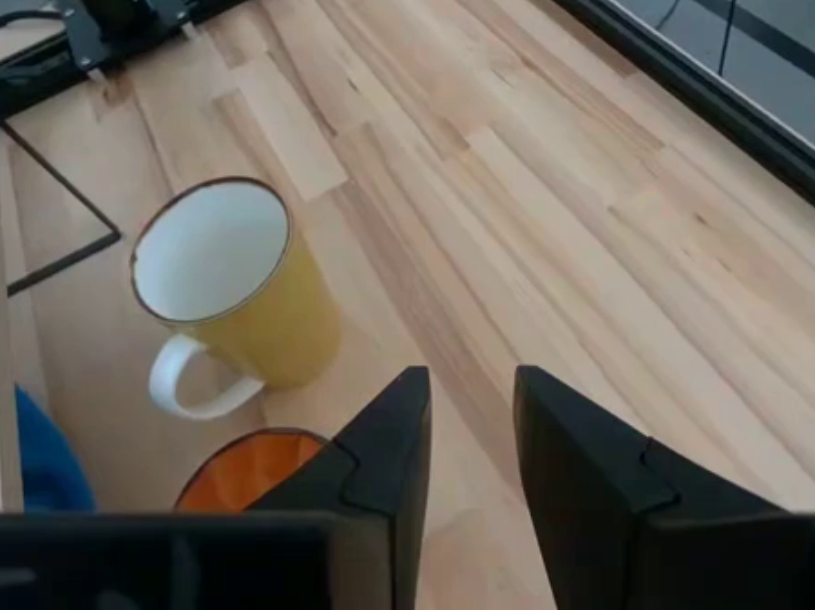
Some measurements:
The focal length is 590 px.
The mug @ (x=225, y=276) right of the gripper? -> no
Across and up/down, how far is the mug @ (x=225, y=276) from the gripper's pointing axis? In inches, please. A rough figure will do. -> left: 5 in, down: 2 in
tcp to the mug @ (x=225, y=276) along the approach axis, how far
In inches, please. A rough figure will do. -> about 8 in
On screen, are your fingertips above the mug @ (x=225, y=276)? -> no
